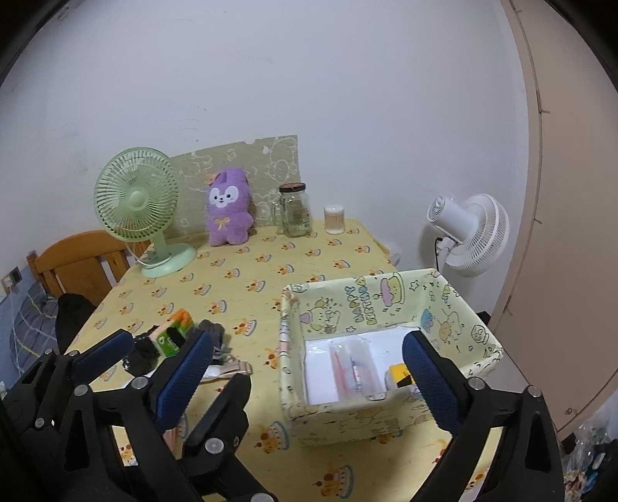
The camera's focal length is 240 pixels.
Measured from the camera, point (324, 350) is 29.0 centimeters away.
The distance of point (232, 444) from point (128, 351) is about 10.9 centimeters.
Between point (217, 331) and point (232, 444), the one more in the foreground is point (232, 444).
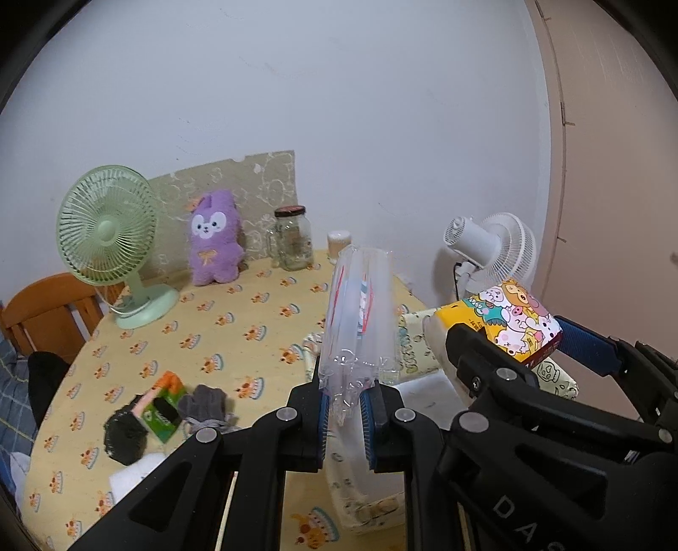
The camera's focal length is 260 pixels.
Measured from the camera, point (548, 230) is 85.4 centimeters away.
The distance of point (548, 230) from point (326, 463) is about 123.2 centimeters.
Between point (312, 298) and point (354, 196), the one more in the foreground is point (312, 298).
